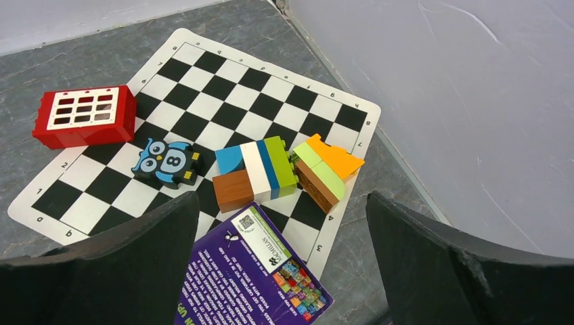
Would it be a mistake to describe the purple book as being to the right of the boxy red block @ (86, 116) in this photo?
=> no
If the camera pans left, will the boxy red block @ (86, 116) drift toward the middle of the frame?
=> yes
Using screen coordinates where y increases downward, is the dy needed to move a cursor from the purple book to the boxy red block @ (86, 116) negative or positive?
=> negative
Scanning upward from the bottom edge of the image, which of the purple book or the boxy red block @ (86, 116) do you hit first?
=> the purple book
